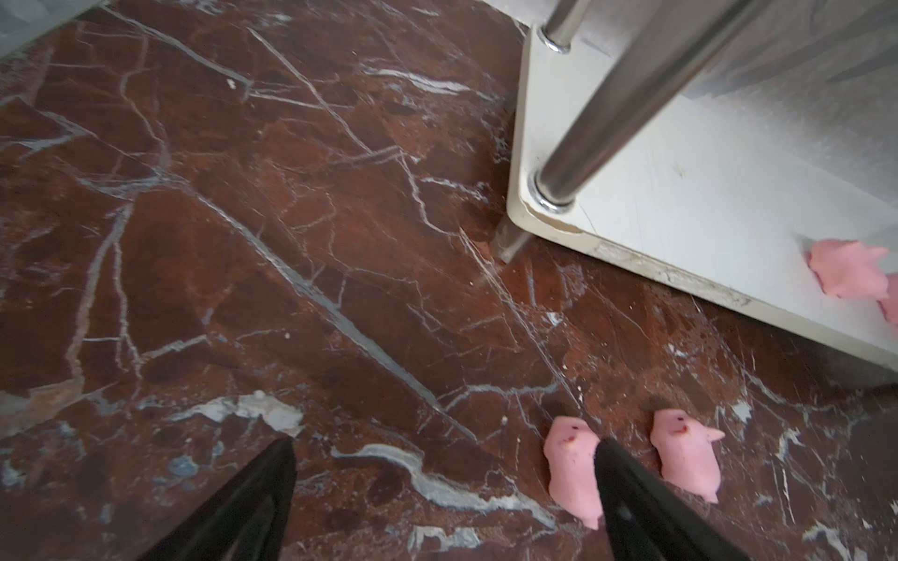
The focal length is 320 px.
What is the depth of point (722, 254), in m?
0.21
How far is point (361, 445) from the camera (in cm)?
16.2
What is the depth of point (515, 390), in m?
0.20
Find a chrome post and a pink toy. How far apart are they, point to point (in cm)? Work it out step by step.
Chrome post: at (681, 38), depth ~ 10.8 cm
Pink toy: at (681, 439), depth ~ 19.5 cm
Difference in the image plane ~ 18.2 cm
Depth difference = 19.5 - 10.8 = 8.7 cm
Distance = sqrt(difference in the image plane**2 + depth difference**2) = sqrt(18.2**2 + 8.7**2) = 20.2 cm
